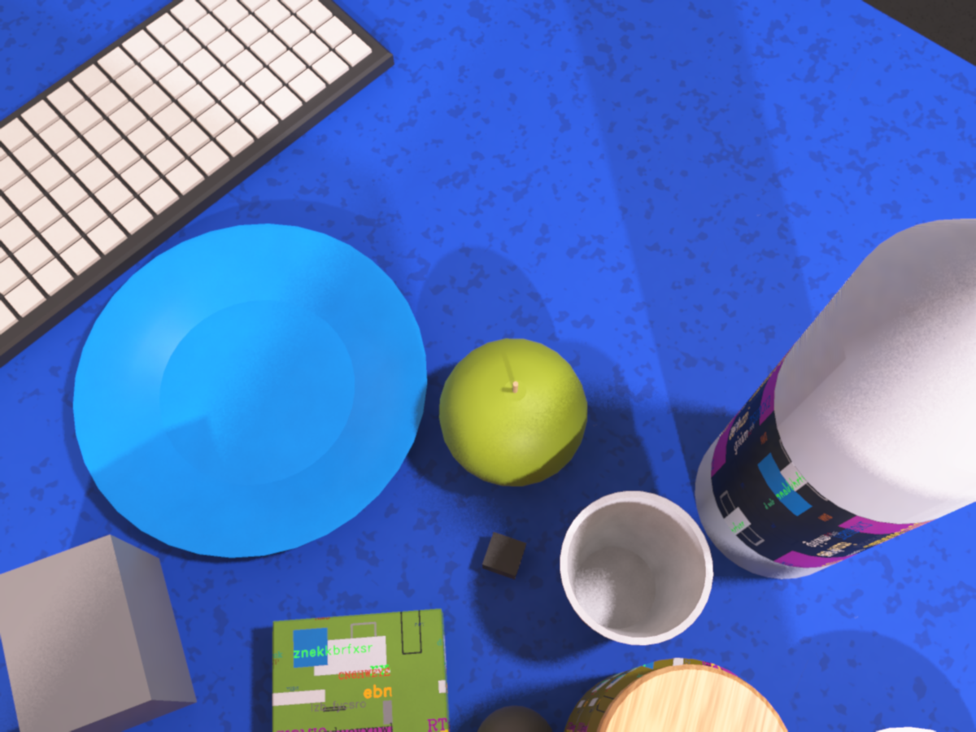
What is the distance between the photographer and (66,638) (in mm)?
433

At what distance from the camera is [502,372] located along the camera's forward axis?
47.8 cm

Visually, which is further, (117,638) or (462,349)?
(462,349)

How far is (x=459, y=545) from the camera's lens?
0.519 meters

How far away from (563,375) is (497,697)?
167mm

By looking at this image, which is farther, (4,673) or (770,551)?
(4,673)

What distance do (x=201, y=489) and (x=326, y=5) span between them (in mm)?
320

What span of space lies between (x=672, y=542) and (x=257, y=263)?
0.282m

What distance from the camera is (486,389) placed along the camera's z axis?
1.560 feet

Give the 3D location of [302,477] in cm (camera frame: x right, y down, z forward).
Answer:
(-10.1, 6.0, 52.5)

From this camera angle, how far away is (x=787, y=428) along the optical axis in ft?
1.211

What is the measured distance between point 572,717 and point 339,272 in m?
0.272

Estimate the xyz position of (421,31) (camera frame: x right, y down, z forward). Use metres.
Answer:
(-0.043, -0.219, 0.633)

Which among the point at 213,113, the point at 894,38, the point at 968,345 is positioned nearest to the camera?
the point at 968,345

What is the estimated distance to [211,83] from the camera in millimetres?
599

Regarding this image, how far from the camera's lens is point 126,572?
17.82 inches

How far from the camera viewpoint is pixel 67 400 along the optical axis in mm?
546
